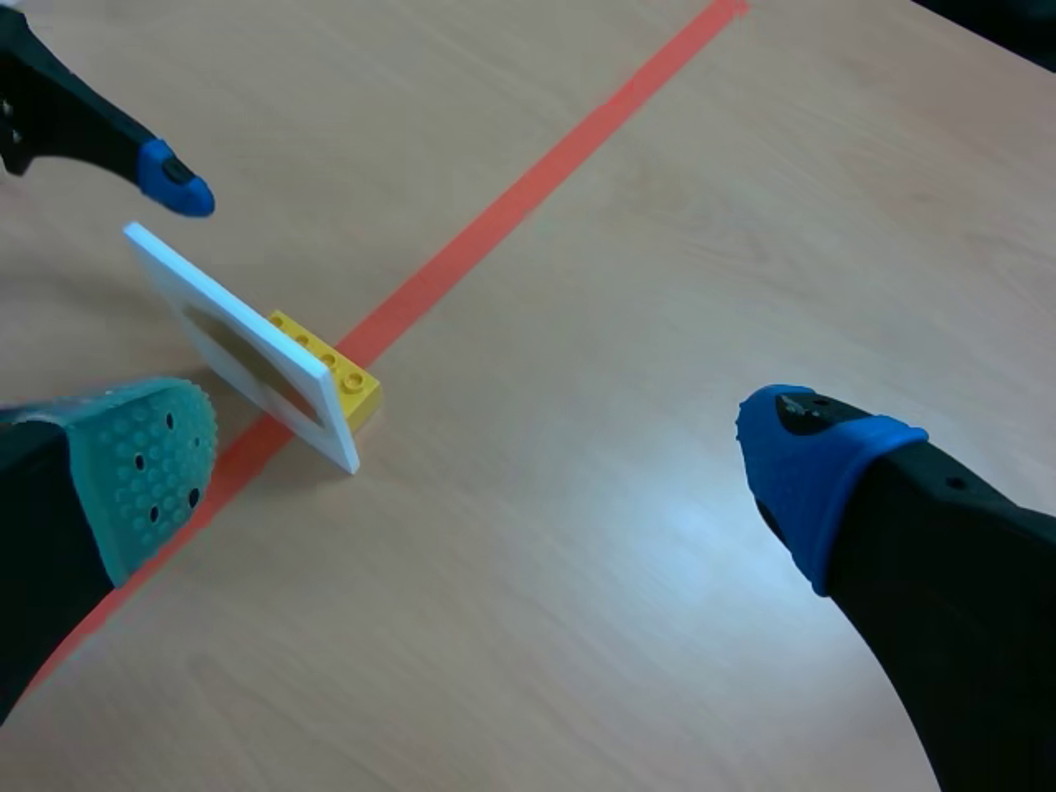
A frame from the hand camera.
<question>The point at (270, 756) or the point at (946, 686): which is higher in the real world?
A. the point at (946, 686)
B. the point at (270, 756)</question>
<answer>A</answer>
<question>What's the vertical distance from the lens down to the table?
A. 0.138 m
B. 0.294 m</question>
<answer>B</answer>
